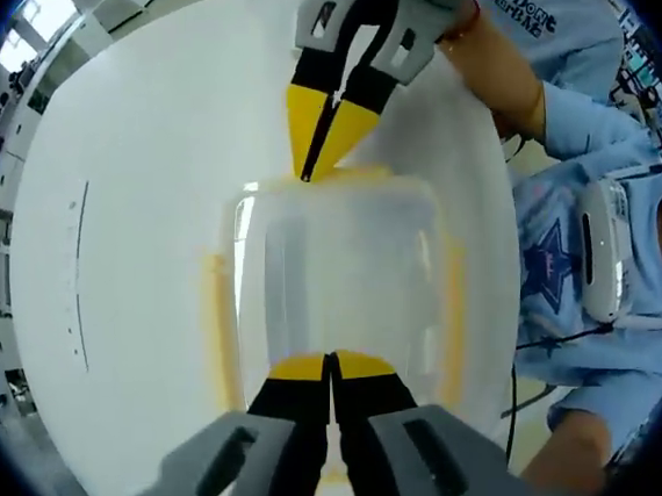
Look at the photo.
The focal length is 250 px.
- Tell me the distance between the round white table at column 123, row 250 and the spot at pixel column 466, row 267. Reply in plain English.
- About 365 millimeters apart.
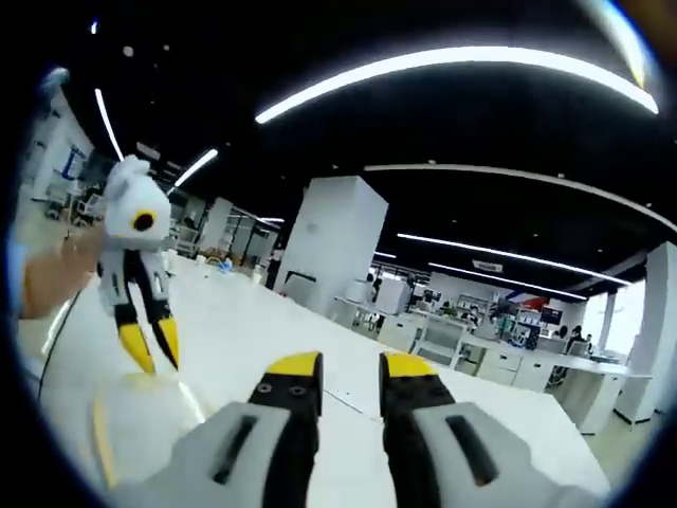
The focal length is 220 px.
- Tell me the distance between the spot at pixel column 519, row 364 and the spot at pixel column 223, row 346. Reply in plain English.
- About 2343 millimeters apart.
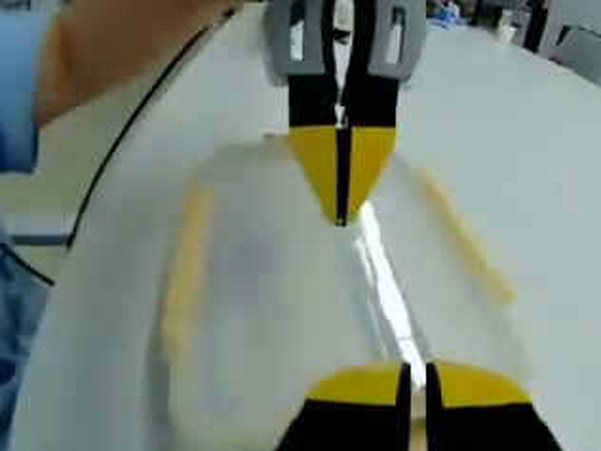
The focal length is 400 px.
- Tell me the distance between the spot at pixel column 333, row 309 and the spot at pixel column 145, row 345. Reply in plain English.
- About 121 millimeters apart.
